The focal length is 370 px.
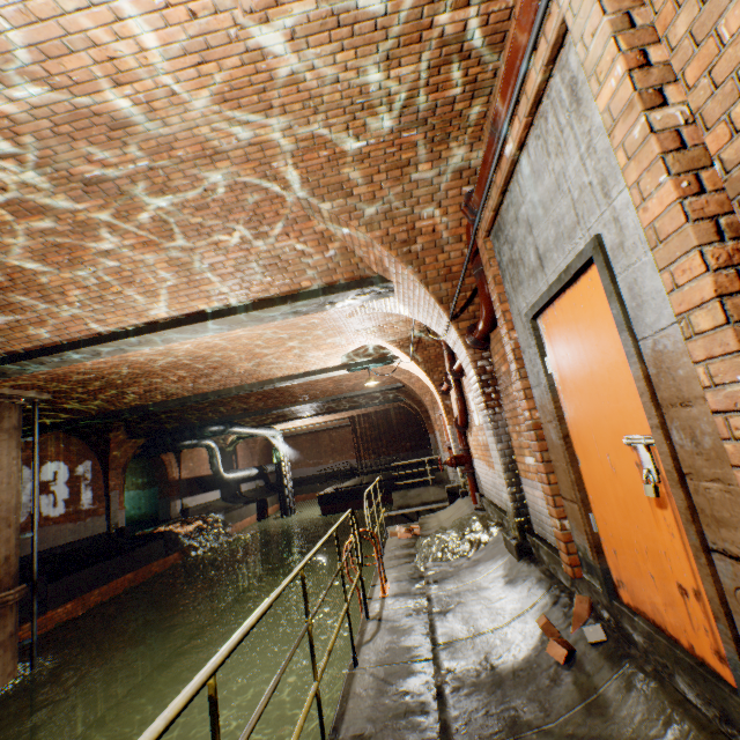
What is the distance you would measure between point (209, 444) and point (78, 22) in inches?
778

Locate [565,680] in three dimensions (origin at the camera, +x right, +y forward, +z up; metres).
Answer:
(1.34, 2.53, -2.12)

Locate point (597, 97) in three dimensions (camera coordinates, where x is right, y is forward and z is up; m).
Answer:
(1.01, 1.64, 1.21)

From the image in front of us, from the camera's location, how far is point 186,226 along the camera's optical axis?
407 cm

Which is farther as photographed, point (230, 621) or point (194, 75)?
point (230, 621)

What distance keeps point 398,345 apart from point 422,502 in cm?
648

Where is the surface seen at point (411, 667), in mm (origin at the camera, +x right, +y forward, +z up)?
(383, 3449, -2776)

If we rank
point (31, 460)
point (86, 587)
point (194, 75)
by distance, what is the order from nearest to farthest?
1. point (194, 75)
2. point (86, 587)
3. point (31, 460)

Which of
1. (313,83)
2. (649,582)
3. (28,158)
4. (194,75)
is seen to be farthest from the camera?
(28,158)

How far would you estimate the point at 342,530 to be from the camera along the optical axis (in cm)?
2156

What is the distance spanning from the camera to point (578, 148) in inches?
78.1

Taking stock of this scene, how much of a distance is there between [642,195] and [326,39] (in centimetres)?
229

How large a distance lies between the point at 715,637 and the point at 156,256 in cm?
560

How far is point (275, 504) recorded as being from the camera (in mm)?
27641

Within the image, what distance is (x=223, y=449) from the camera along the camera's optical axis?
82.8 feet

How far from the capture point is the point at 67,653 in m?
10.6

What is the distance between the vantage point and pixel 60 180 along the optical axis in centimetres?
324

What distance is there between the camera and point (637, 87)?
1.43m

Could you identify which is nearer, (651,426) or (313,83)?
(651,426)

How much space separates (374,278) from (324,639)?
54.0 feet

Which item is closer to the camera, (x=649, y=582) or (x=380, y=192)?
(x=649, y=582)

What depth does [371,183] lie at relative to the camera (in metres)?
3.87

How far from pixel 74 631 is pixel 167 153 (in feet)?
46.3
